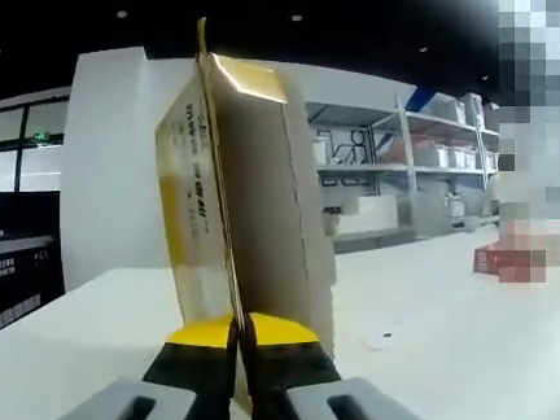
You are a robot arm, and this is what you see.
farther of the point at (399,147) and the coffee pouch near (239,211): The point at (399,147).
lens-to-white table near (453,328) distance: 27 cm.
camera-to-point at (420,266) distance: 60 cm.
